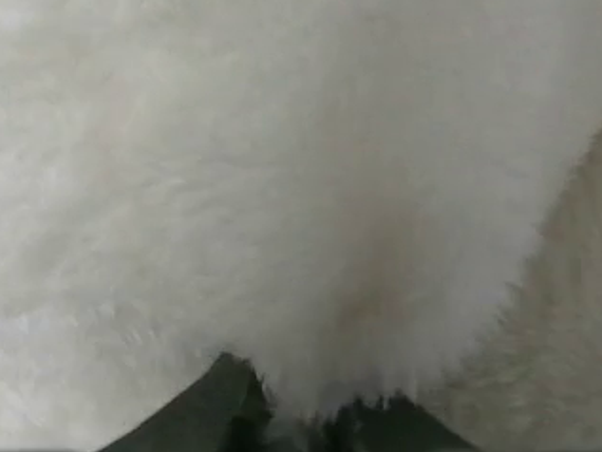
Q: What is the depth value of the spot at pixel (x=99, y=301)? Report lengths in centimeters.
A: about 13.8 centimeters
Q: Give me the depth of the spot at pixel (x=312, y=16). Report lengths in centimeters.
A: about 13.6 centimeters
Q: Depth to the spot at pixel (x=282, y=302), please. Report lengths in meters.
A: about 0.133 meters
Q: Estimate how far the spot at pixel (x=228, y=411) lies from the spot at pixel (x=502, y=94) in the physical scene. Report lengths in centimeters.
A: about 8.1 centimeters
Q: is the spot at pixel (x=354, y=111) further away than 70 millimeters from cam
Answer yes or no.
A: yes
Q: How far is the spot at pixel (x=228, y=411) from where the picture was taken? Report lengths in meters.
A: about 0.093 meters
